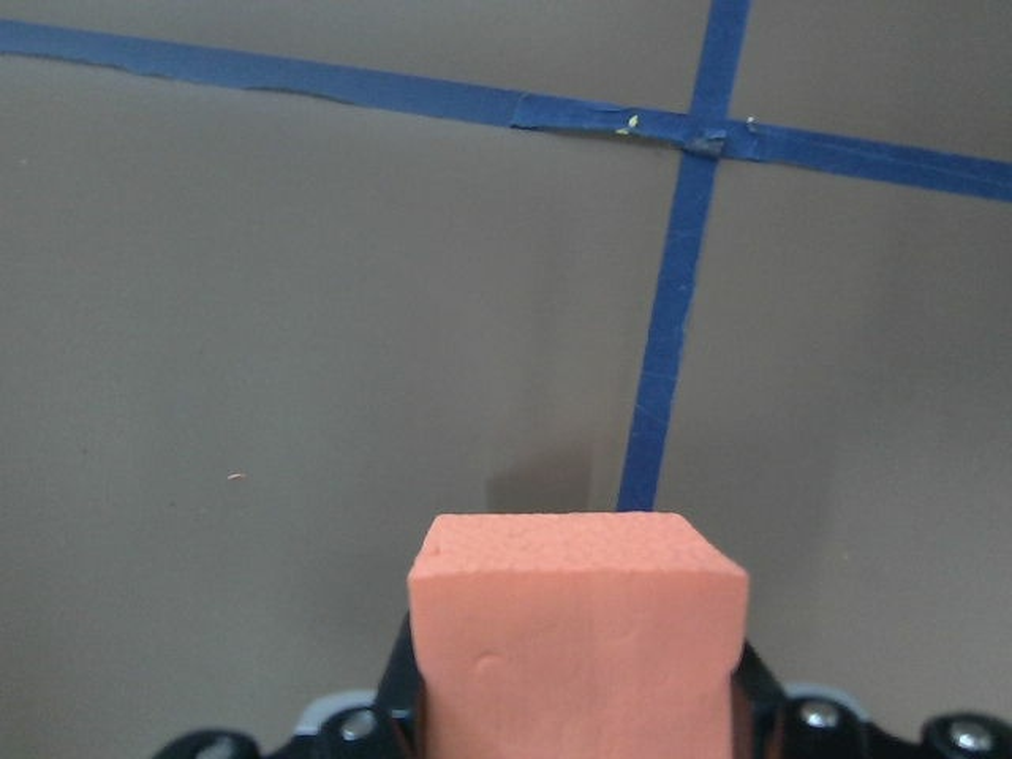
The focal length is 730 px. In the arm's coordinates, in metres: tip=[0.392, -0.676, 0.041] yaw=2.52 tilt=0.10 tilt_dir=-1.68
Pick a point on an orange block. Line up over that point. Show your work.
Orange block: at (577, 636)
Going straight down, the gripper lands at: (564, 646)
Error right in the picture ≈ 0.002 m
Error up in the picture ≈ 0.016 m
Picture right, in the arm's axes = (cos(yaw), sin(yaw)) = (cos(2.52), sin(2.52)) = (-0.813, 0.582)
Picture up, in the arm's axes = (-sin(yaw), cos(yaw)) = (-0.582, -0.813)
Move = error right * picture right + error up * picture up = 0.002 * (-0.813, 0.582) + 0.016 * (-0.582, -0.813) = (-0.011, -0.012) m
Target = tip + move = (0.392, -0.676) + (-0.011, -0.012) = (0.381, -0.688) m
Length of the move = sqrt((-0.011)^2 + (-0.012)^2) = 0.016 m
Lined up before moving (within 0.02 m)? 0.016 < 0.02, so yes
